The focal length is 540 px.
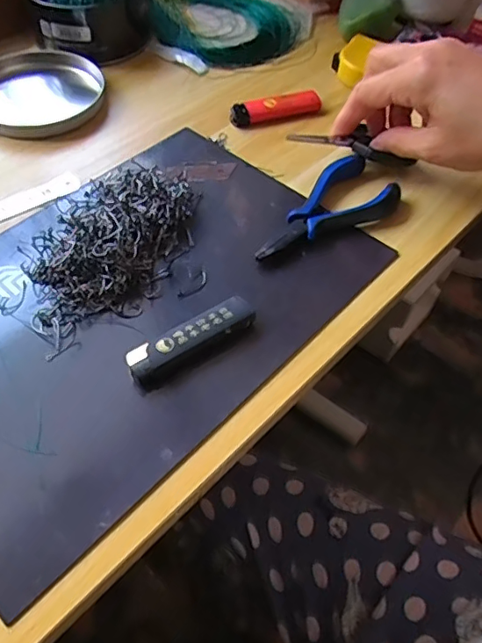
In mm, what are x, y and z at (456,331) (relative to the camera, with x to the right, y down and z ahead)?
(547, 26, 1406)

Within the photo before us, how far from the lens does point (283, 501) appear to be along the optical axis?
0.549m

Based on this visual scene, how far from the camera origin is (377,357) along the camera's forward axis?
128.6 cm

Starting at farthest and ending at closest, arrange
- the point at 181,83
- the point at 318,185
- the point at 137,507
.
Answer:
the point at 181,83 → the point at 318,185 → the point at 137,507

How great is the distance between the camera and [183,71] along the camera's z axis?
48.9cm

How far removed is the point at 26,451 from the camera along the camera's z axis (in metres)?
0.264

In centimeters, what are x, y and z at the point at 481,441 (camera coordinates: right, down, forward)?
(52.3, 26.2, 120.3)

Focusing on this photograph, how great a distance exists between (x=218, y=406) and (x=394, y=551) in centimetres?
31.0

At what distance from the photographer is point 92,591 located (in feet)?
0.760

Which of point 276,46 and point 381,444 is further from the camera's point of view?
point 381,444

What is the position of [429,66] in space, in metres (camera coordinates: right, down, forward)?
(0.112, -0.151, 0.327)

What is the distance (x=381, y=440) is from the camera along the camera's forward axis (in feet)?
3.870

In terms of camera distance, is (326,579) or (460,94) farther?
(326,579)

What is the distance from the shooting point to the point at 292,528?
53.3 centimetres

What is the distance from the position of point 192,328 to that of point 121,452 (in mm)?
78

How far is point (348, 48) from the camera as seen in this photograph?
1.587ft

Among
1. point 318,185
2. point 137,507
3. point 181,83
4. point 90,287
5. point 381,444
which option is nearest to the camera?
point 137,507

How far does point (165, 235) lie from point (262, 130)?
147mm

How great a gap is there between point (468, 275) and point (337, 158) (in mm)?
1242

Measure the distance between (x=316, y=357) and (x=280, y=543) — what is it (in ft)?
0.960

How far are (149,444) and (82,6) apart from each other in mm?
401

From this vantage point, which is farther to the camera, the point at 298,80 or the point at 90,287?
the point at 298,80

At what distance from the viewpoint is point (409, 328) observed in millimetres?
1223
